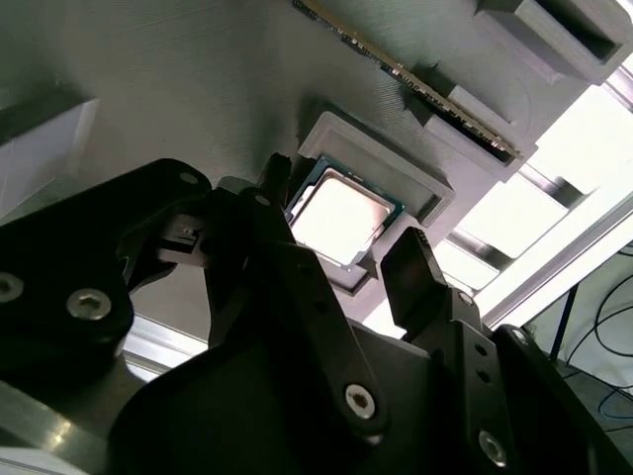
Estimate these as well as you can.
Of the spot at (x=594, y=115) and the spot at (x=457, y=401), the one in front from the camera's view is the spot at (x=457, y=401).
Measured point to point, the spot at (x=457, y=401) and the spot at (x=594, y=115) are 0.13 m apart.
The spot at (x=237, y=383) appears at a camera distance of 0.07 m.
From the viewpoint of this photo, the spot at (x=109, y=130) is 0.14 m away.
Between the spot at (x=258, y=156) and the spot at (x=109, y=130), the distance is 0.05 m.
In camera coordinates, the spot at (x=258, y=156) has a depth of 0.15 m.
